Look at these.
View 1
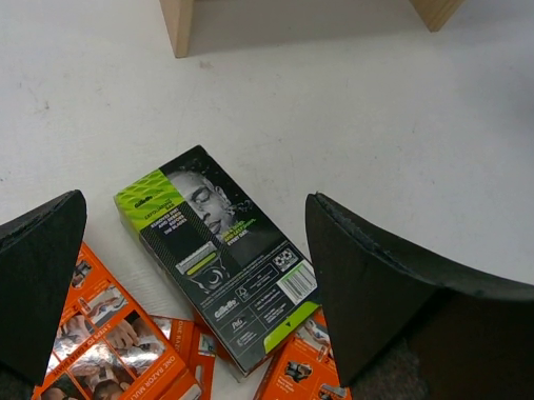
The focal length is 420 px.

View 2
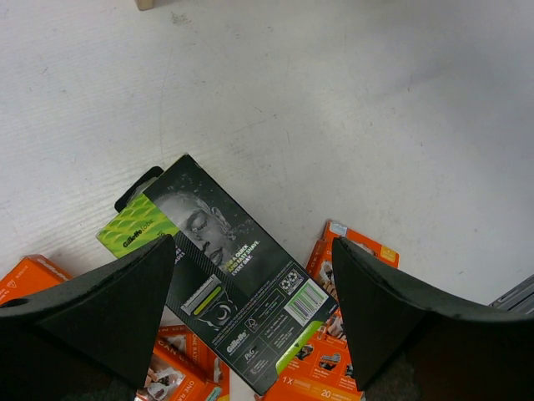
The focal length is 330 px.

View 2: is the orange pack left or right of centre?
Left
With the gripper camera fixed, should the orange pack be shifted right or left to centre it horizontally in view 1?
Right
